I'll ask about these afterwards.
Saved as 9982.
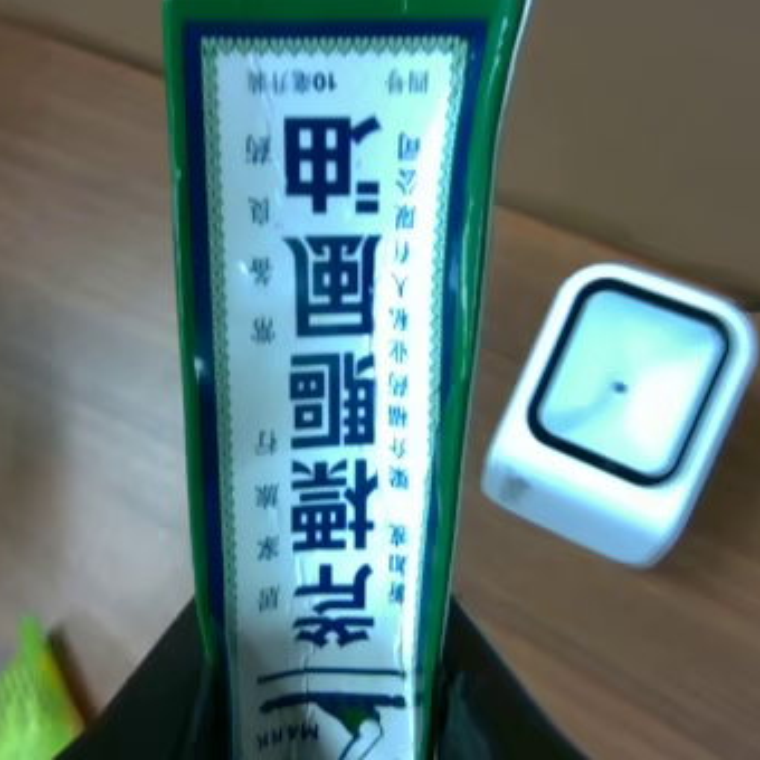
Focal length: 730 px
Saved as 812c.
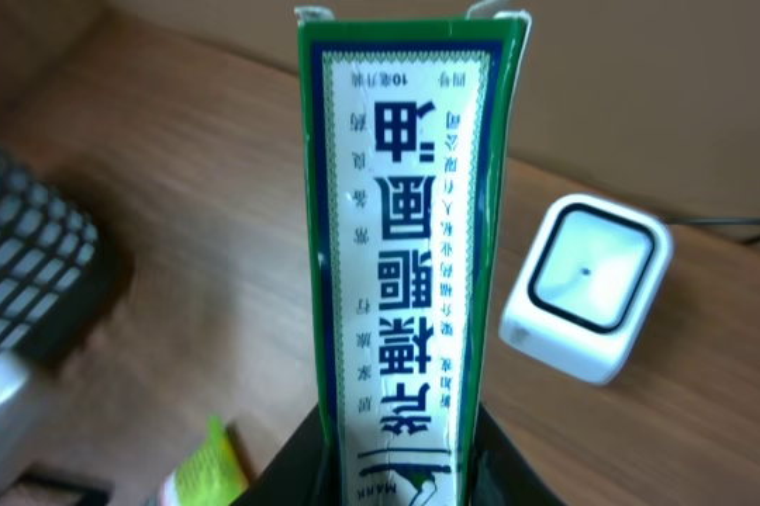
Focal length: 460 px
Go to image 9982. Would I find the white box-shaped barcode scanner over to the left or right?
Right.
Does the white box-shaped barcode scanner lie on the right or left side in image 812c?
Right.
